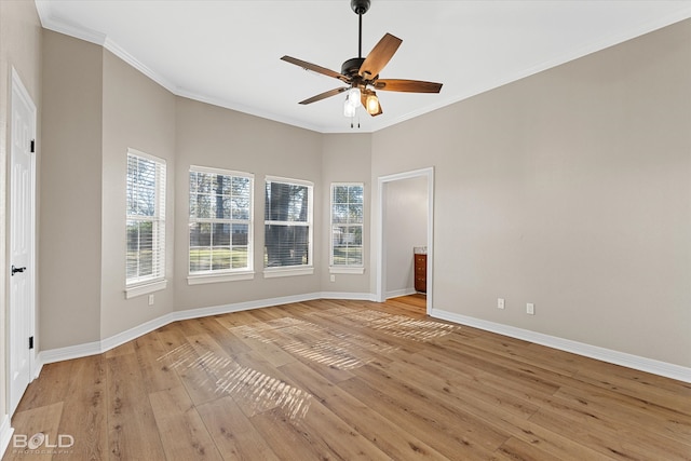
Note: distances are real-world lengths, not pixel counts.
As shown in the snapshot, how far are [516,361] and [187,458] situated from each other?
114 inches

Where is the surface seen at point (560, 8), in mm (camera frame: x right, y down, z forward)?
(1835, -1894, 2709)

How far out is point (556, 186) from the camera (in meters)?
3.51

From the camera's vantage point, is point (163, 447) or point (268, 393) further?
point (268, 393)

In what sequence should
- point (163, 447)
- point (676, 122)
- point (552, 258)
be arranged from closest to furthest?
point (163, 447), point (676, 122), point (552, 258)

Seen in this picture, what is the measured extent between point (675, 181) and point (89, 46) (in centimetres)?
563

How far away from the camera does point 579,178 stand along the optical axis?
3340mm

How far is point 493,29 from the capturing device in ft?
9.86

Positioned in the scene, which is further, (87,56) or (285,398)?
(87,56)

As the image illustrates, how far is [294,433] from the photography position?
2.00m

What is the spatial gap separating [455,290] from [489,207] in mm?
1254

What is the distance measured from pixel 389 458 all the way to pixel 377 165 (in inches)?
182

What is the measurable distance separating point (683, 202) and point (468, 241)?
2.07m

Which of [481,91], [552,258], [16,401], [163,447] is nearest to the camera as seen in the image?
[163,447]

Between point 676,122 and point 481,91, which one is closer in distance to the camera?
point 676,122

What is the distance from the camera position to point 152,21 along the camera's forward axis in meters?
2.95

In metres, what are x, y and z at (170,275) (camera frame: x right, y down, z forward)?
(-2.37, 0.61, 4.30)

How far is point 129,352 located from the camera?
10.7 ft

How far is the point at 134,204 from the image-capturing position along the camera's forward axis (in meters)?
3.74

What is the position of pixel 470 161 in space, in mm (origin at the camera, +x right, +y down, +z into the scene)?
(1701, -943, 4340)

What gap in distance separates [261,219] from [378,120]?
2597 mm

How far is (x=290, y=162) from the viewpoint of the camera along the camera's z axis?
5.52 m

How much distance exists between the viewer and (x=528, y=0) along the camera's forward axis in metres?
2.62
